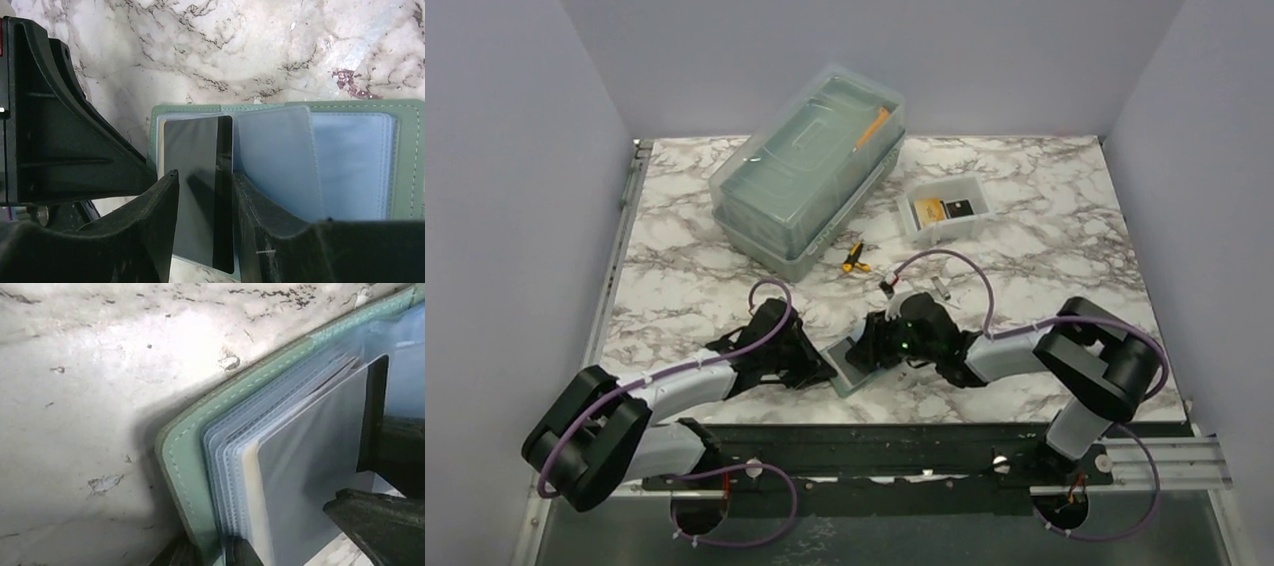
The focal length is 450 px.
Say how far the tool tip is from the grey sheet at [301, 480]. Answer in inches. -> approximately 1.5 inches
